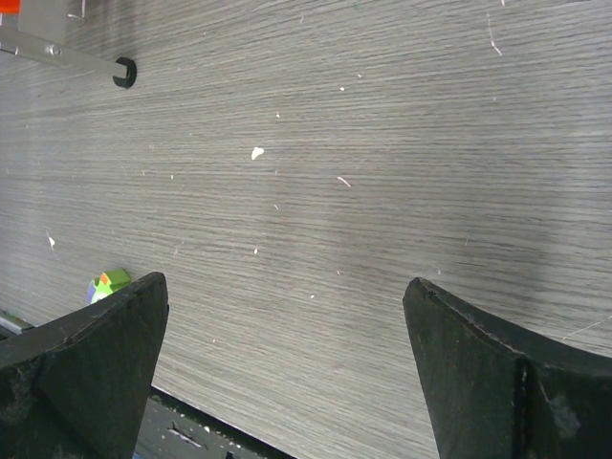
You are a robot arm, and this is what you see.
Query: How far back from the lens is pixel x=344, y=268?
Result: Looks like 23.4 cm.
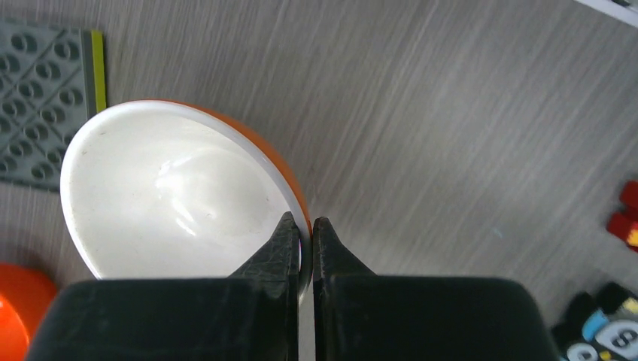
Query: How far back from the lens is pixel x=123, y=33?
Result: Looks like 23.5 cm.
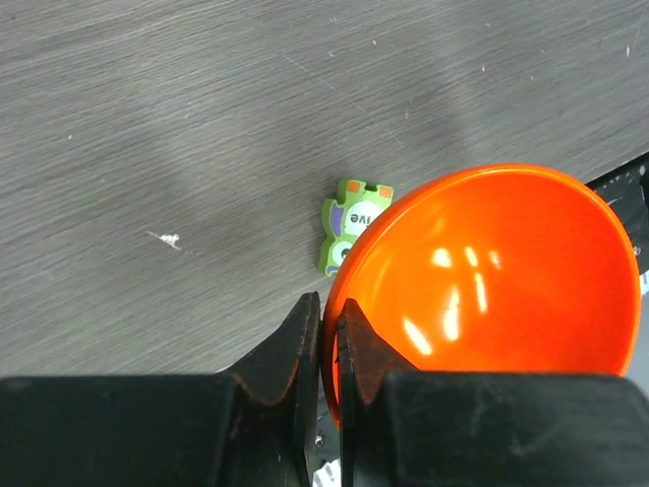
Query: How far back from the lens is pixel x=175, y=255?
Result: Looks like 29.0 cm.
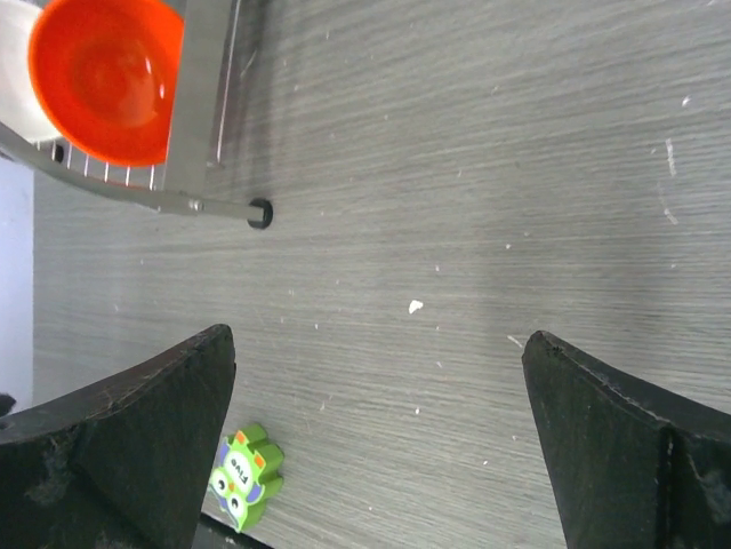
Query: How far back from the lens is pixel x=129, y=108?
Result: Looks like 35.4 cm.
